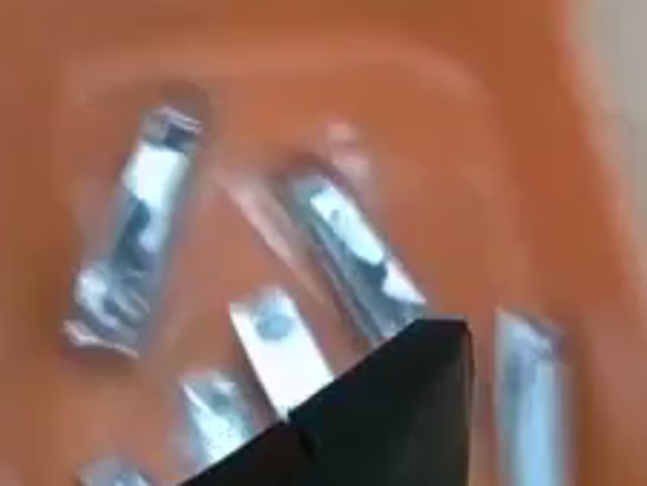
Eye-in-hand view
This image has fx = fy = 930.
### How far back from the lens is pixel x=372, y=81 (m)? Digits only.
0.259

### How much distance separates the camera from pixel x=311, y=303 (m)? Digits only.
0.234

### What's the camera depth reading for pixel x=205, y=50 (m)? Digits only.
0.258

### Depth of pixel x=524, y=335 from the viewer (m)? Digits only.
0.221

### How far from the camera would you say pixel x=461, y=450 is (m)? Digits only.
0.096

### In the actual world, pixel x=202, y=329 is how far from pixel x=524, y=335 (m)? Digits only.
0.075

